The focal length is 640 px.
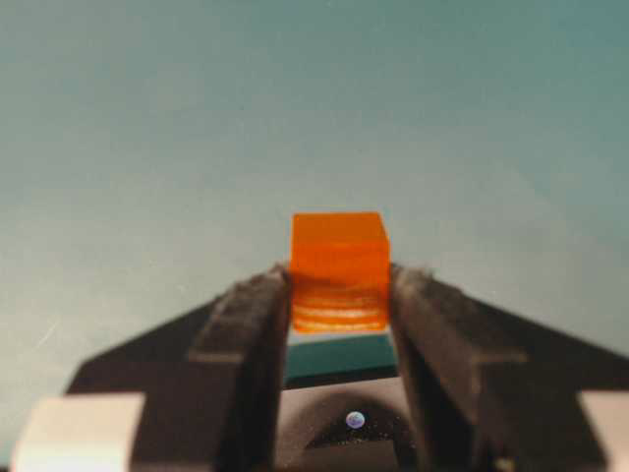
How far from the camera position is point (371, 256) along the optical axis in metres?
0.14

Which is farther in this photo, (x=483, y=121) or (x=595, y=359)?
(x=483, y=121)

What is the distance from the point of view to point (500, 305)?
0.33 m

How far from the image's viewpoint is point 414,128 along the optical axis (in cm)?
30.0

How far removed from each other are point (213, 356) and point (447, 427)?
5.0cm

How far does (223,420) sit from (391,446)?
297 millimetres

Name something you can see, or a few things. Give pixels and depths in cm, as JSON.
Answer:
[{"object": "orange block", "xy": [336, 266], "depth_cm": 14.1}]

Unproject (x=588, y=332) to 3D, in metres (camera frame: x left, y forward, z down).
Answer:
(-0.147, 0.338, 0.046)

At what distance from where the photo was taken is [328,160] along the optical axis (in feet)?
1.00

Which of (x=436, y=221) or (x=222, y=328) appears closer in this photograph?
(x=222, y=328)

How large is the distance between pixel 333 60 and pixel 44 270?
178 mm

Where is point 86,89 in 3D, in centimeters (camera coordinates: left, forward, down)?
(10.3, 29.3, -7.1)

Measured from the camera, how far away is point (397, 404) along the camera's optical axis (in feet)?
1.23

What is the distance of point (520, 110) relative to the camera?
11.71 inches

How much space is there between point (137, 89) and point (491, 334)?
238mm

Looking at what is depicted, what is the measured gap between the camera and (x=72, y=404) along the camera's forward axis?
0.258 feet

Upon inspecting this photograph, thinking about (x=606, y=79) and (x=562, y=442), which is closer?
(x=562, y=442)

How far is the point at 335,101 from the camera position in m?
0.30
